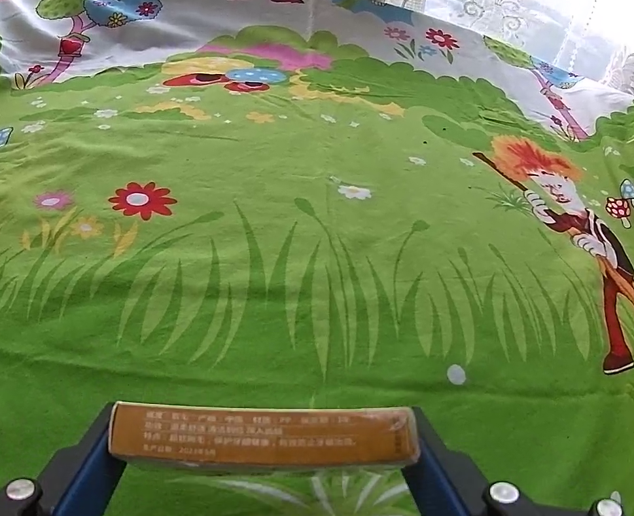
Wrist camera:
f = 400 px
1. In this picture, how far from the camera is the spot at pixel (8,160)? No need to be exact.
23 centimeters
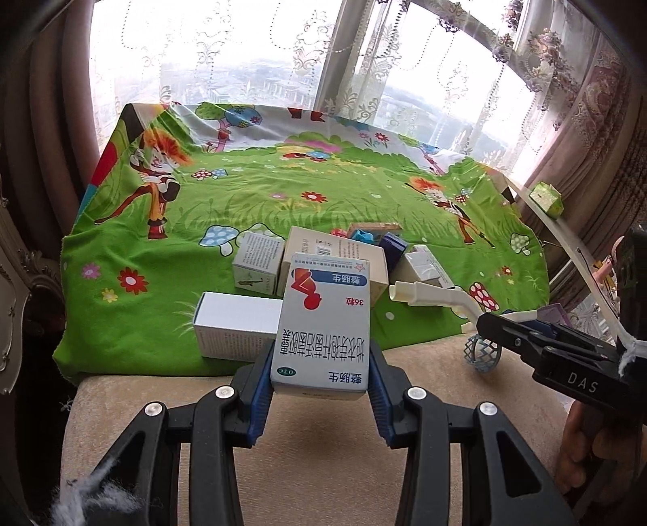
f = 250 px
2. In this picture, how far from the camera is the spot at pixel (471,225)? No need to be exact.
48 centimeters
